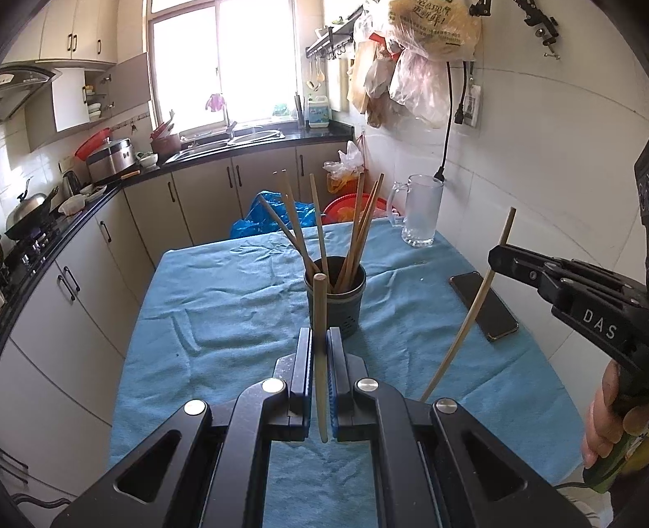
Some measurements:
Between the point at <169, 79> and the point at <284, 339>, the lens is nearest to the point at <284, 339>.
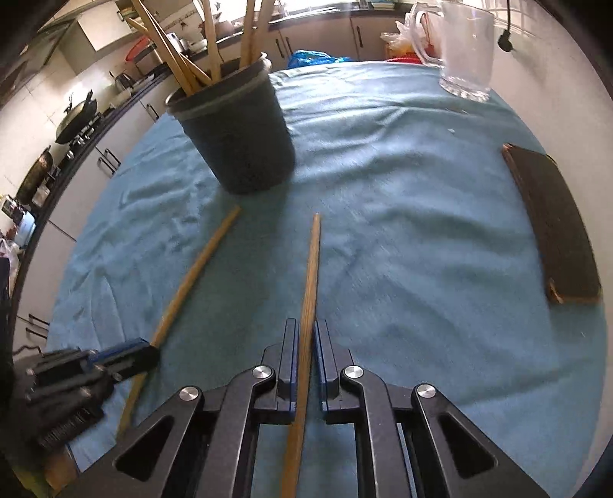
Between the point at <228, 182> and the point at <246, 279>, the lens is nearest to the point at <246, 279>.
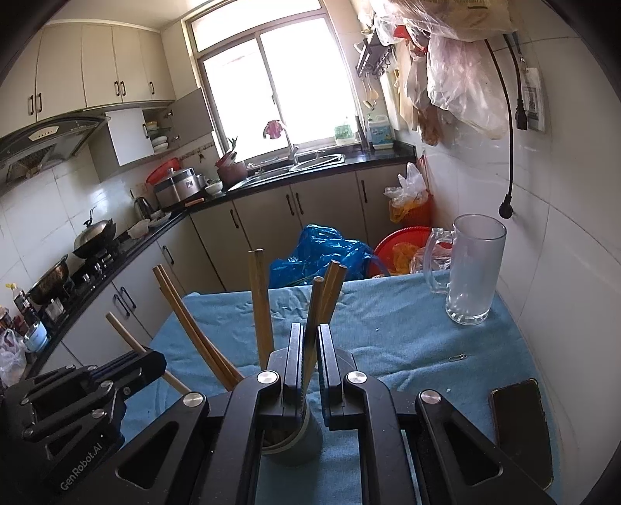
Between the point at <245, 266> and the point at <138, 282>, the lens is nearest to the point at <138, 282>.
